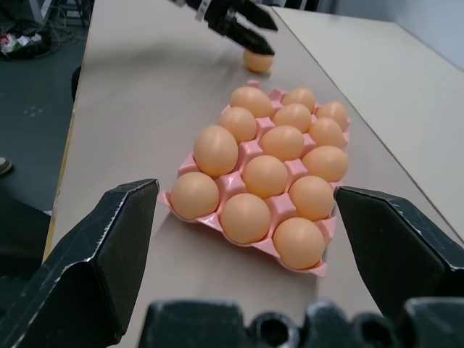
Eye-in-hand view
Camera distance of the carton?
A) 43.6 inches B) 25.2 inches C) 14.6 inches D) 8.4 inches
D
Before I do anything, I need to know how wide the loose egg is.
1.0 inches.
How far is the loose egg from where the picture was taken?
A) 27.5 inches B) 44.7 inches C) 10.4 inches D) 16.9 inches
D
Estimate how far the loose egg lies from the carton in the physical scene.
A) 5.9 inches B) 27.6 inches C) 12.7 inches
C
